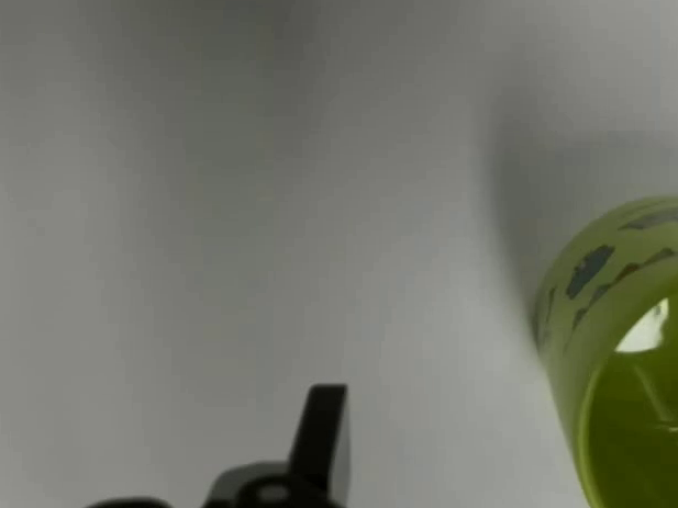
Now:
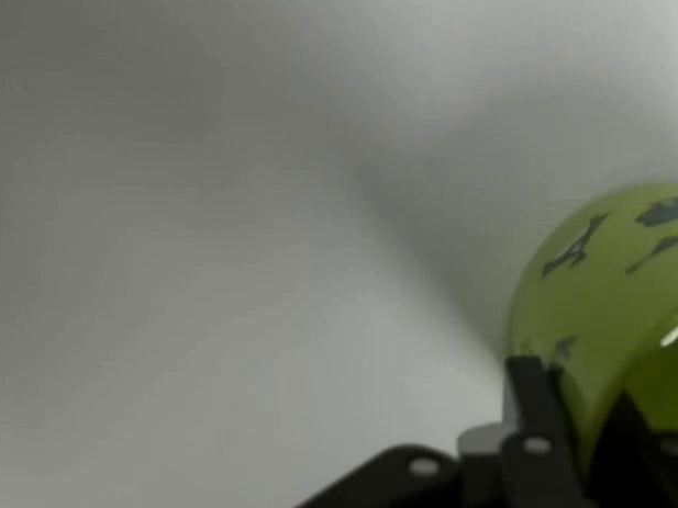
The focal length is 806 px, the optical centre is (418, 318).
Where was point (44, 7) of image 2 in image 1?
out of view
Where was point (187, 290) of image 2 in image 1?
out of view
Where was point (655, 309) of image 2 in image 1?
moved
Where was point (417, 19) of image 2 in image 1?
out of view
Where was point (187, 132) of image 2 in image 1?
out of view
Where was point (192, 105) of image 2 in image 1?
out of view
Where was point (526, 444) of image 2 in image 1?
on the gripper
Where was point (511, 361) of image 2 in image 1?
on the gripper
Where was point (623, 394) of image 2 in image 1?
on the gripper
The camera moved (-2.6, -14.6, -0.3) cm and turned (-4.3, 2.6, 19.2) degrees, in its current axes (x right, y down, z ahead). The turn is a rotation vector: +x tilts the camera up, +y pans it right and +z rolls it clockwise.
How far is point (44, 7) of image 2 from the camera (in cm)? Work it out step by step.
Match in image 1: out of view, so can't triangulate
Depth ≈ 18.4 cm
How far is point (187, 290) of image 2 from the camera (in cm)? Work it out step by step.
Match in image 1: out of view, so can't triangulate
Depth ≈ 21.1 cm
